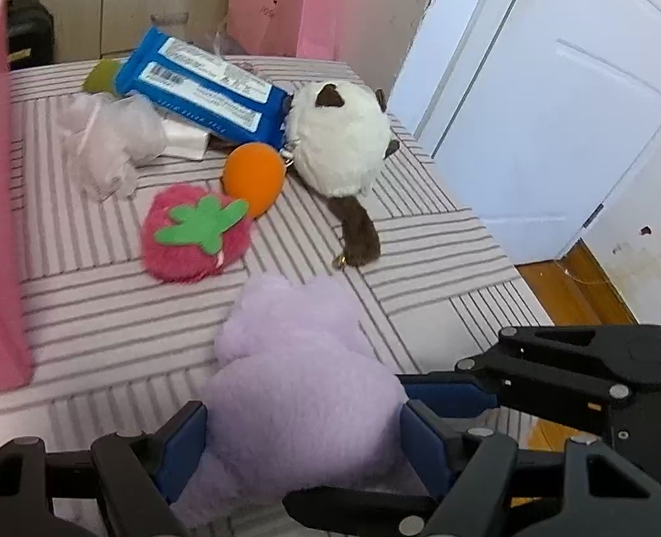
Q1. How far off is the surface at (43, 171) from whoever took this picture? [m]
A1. The camera is 0.279 m from the surface at (43, 171).

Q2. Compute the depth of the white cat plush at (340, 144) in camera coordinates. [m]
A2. Somewhere near 0.311 m.

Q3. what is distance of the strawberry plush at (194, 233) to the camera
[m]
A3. Approximately 0.241 m.

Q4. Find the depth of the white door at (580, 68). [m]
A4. It's 0.794 m away.

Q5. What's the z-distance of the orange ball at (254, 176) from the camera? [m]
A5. The orange ball at (254, 176) sits about 0.290 m away.

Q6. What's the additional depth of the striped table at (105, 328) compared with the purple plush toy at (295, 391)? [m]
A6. That's about 0.082 m.

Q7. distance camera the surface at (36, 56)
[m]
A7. Somewhere near 0.703 m.

